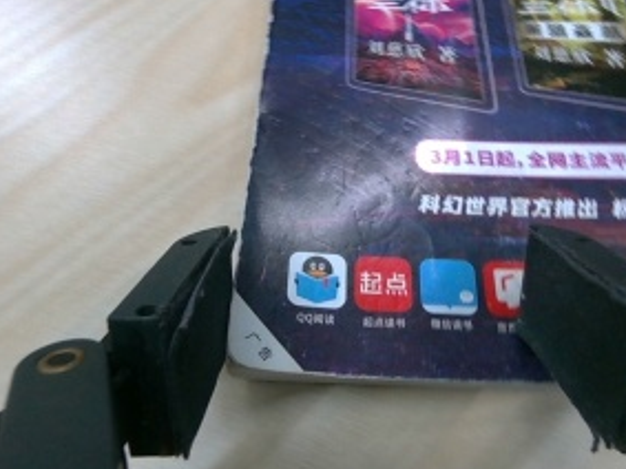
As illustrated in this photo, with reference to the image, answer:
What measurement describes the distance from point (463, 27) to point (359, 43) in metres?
0.031

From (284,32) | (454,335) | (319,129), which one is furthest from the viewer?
(284,32)

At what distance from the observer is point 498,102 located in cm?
11.7

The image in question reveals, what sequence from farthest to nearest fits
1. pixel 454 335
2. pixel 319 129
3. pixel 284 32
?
pixel 284 32
pixel 319 129
pixel 454 335

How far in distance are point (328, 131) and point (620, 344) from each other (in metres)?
0.076

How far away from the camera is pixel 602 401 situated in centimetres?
6.9

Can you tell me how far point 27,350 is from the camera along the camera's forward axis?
0.115 m

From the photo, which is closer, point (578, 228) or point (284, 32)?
point (578, 228)

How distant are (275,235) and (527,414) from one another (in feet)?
0.222

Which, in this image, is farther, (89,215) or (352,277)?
(89,215)

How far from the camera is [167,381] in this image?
6.7 cm

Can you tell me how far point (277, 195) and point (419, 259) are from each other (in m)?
0.034

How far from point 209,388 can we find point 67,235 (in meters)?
0.068

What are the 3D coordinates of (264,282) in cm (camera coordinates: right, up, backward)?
(-1.0, -1.0, -9.8)

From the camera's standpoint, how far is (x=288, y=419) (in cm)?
10.6

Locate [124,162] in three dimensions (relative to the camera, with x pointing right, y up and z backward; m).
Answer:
(-0.051, 0.020, -0.135)

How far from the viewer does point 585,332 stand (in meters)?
0.072

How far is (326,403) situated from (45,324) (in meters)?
0.069

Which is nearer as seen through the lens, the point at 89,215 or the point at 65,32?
the point at 89,215

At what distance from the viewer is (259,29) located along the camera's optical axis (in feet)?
0.504

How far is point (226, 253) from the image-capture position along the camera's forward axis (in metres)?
0.092

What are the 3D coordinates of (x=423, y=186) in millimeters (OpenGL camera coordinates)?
(24, 10, -104)

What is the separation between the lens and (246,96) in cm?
14.2
